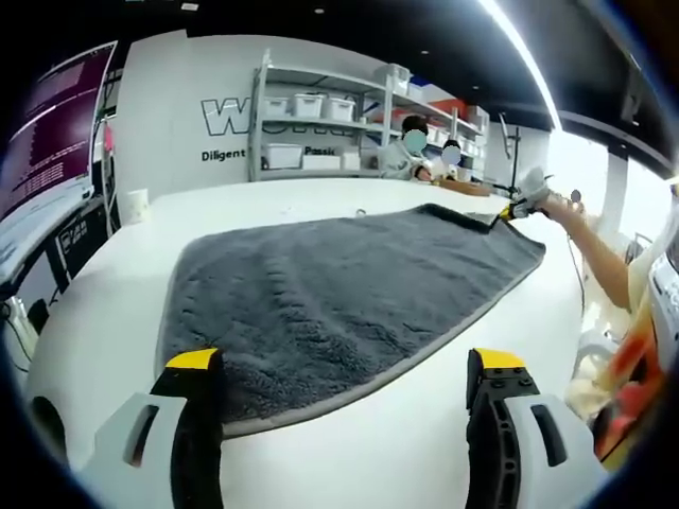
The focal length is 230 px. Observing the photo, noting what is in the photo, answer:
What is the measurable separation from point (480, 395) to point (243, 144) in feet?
9.181

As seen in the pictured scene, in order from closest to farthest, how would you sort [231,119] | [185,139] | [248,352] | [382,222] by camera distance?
[248,352], [382,222], [185,139], [231,119]

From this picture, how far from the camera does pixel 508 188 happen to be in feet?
5.772

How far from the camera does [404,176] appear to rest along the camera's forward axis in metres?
1.572

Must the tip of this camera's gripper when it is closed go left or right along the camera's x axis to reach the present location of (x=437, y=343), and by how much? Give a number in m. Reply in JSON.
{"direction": "right", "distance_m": 0.080}

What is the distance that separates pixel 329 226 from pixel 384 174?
140.2 centimetres

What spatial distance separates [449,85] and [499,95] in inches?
43.47

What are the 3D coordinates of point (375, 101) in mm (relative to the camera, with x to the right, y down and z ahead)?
(455, -2227, 2704)

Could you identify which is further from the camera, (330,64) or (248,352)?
(330,64)

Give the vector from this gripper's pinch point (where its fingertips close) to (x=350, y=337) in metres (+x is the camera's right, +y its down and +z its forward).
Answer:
(0.008, 0.014, 0.041)

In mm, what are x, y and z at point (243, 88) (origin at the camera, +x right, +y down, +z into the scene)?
(-1165, -1923, 1887)

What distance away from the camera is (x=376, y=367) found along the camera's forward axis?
140mm

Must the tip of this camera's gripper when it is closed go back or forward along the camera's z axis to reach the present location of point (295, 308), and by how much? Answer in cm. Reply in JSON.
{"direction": "forward", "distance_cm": 6.7}

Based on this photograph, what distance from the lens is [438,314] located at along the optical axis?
19.6 centimetres

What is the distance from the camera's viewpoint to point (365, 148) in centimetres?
294.3

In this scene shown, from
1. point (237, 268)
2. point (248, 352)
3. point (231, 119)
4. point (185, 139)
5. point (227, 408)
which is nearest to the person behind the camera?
point (227, 408)

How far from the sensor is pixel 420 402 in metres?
0.119

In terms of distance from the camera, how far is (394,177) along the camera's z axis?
1618mm

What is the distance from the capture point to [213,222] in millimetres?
418

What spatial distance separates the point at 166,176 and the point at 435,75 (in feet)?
14.225

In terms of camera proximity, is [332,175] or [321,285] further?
[332,175]

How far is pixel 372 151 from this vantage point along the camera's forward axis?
2.982 m

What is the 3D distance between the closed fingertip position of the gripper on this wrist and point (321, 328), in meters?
0.050

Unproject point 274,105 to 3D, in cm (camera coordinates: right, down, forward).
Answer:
(-69.7, -149.0, 181.7)

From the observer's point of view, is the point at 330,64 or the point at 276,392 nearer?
the point at 276,392

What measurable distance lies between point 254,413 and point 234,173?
2.723 meters

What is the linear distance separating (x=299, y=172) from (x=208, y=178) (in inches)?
42.98
